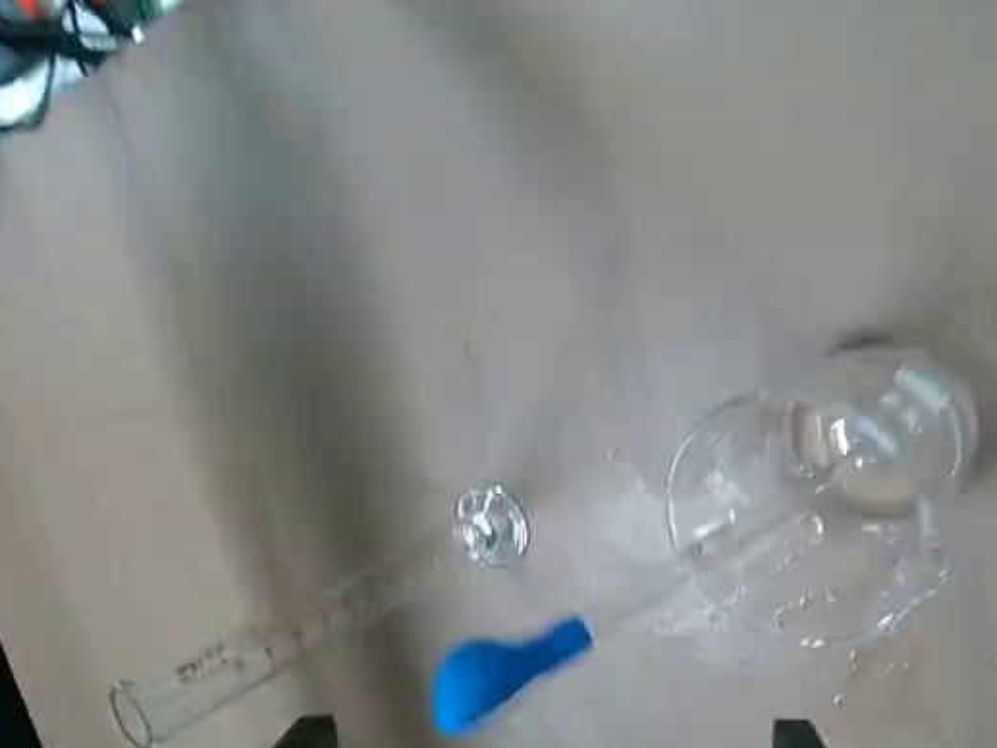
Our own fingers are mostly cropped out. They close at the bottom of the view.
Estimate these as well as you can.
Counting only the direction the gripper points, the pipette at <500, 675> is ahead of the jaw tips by 12 cm.
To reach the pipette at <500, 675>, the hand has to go left.
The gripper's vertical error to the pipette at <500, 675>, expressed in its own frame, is 4 cm down.
